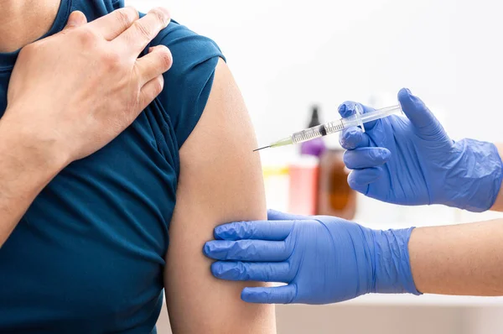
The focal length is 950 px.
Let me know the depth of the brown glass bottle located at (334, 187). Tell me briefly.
1.463 m or so.
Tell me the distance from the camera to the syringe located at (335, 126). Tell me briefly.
1.016 m from the camera.
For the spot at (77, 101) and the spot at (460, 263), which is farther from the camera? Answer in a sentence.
The spot at (460, 263) lies farther out.
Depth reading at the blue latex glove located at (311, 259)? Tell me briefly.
0.999 m from the camera.
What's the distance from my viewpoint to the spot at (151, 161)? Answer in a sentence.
That's 0.882 m.
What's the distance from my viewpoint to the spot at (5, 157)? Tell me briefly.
Somewhere near 0.830 m.
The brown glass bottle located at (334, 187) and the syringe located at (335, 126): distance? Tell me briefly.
Roughly 0.455 m in a straight line.
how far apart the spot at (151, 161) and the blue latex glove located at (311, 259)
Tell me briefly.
0.220 m
